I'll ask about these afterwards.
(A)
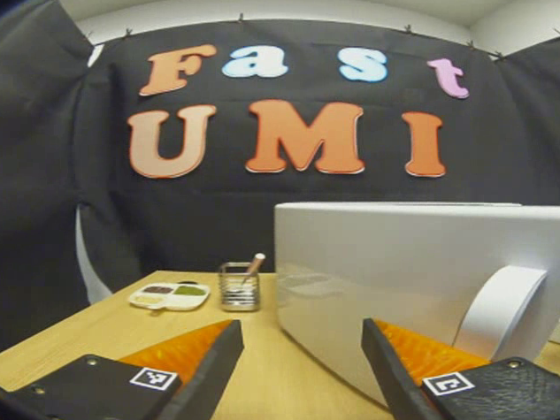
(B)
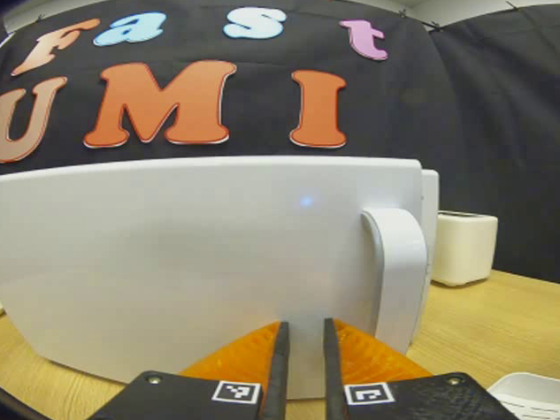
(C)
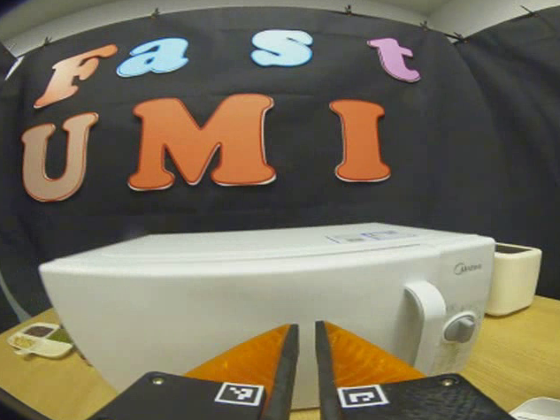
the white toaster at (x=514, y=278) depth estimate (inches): 12.8
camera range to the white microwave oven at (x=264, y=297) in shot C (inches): 7.8
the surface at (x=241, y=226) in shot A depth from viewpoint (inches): 37.7
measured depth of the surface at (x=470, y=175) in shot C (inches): 24.7
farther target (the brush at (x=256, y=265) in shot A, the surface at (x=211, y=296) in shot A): surface at (x=211, y=296) in shot A
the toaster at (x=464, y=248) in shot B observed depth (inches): 14.3
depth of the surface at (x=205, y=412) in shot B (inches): 2.4
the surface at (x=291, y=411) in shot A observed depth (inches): 9.2
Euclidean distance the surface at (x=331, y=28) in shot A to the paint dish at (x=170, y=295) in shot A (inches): 47.7
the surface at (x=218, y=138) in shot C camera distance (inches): 28.0
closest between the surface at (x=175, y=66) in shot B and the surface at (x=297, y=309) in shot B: surface at (x=297, y=309) in shot B
